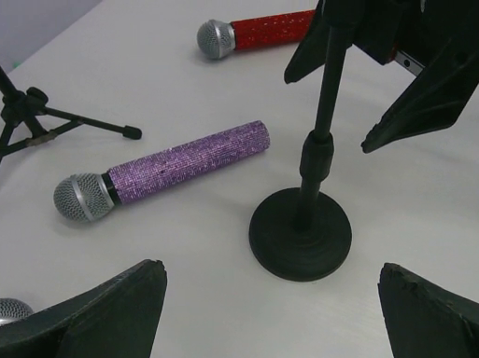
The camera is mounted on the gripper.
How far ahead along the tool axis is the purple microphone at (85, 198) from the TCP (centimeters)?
17.0 cm or so.
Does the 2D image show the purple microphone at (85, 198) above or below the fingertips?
The purple microphone at (85, 198) appears above the fingertips in the 2D image.
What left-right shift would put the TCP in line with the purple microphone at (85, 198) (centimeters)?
Should be 18.6 cm to the left.
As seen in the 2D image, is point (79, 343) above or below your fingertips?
Point (79, 343) appears below the fingertips in the 2D image.
